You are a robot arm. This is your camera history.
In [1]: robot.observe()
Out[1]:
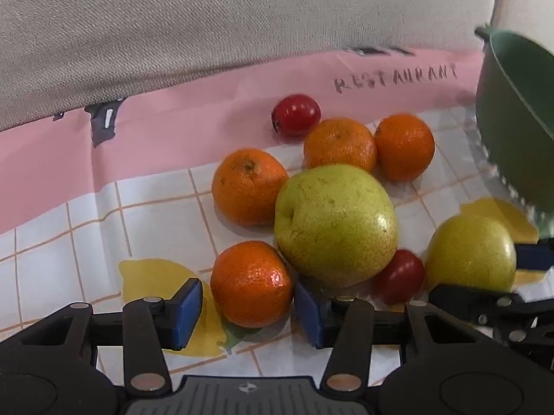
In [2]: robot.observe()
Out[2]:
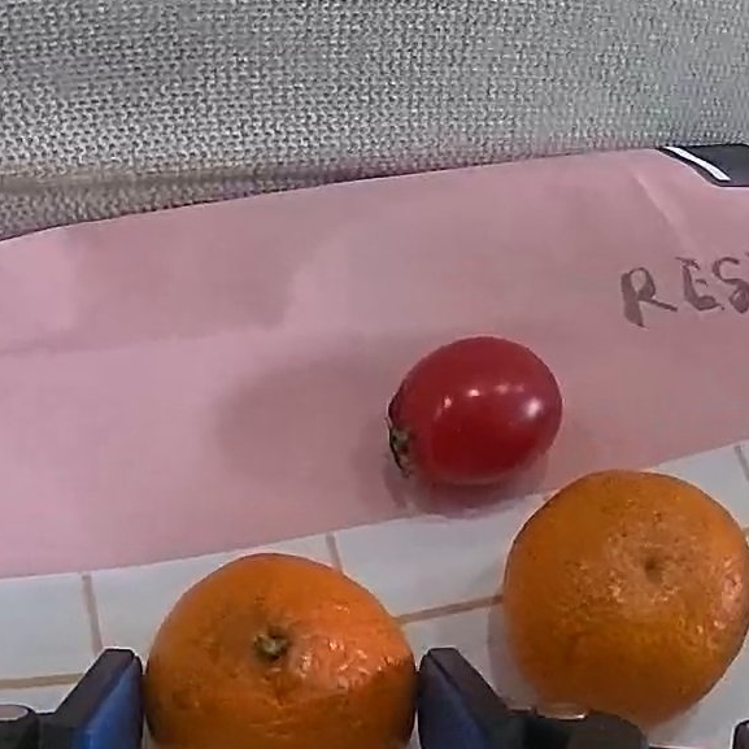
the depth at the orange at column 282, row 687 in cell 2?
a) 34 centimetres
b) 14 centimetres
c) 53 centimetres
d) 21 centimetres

b)

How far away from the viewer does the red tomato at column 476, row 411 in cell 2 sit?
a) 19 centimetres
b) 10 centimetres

a)

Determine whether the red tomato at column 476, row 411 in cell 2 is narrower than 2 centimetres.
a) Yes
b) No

b)

